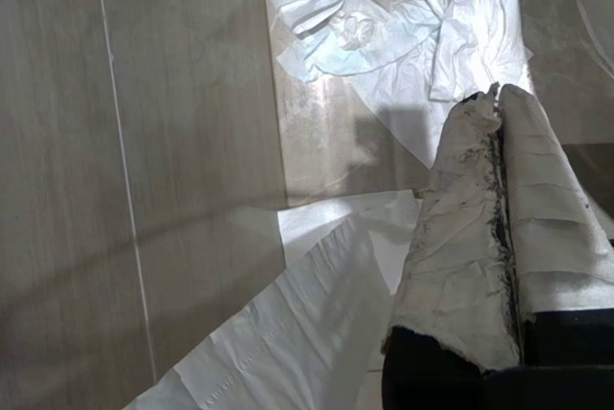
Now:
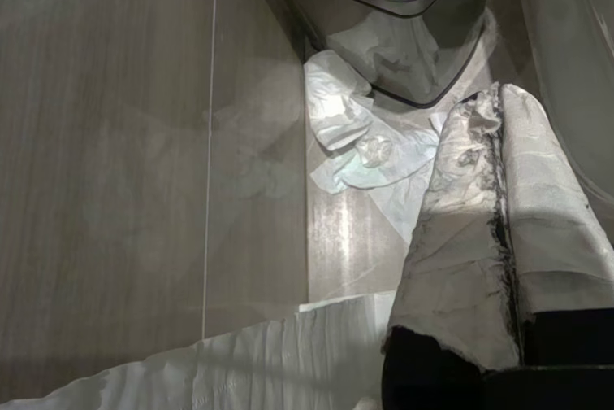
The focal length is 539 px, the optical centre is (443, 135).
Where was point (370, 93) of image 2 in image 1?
out of view
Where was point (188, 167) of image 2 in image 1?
[80, 119]
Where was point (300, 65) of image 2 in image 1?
out of view
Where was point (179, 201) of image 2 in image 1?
[74, 170]
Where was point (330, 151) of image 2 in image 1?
[297, 33]
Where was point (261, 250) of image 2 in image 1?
[218, 176]
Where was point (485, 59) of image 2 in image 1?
out of view
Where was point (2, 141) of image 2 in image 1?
out of view
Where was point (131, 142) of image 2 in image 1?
out of view
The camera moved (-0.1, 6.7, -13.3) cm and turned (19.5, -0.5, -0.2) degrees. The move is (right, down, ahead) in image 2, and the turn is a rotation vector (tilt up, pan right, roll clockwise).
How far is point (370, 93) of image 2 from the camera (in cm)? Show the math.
Same point in image 1: out of view, so can't triangulate
Depth ≈ 75.4 cm
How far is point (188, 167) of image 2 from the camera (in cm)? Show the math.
Same point in image 1: (80, 119)
Lens distortion: small
Corrected for the turn = (80, 119) rotated by (-19.5, 0.5, 0.2) degrees = (69, 306)
Shift in y = 306 - 167 = 139 px
Pixels from centre = 306 - 135 = 171 px
Depth = (focal length * move down - pixels from centre * move ahead) / shift = (539 * 6.7 - 171 * (-13.3)) / 139 = (3611.3 - (-2274.3)) / 139 = 5885.6 / 139 = 42.3 cm
